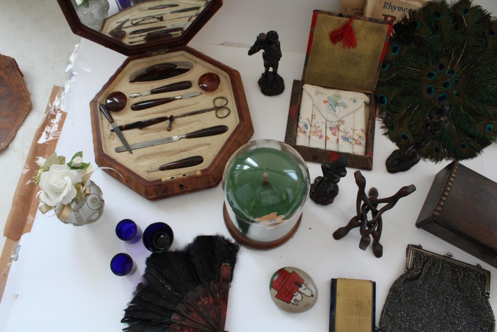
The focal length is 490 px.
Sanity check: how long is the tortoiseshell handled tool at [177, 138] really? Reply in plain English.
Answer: I make the tortoiseshell handled tool at [177, 138] about 16.7 centimetres.
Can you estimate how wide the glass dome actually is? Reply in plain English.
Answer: About 10.5 centimetres across.
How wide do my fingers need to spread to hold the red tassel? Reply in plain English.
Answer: Probably around 3.4 centimetres.
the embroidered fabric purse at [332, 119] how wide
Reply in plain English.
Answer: Roughly 10.8 centimetres.
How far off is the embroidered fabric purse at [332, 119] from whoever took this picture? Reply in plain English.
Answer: The embroidered fabric purse at [332, 119] sits about 75.1 centimetres away.
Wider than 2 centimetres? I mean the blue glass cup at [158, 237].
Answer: yes
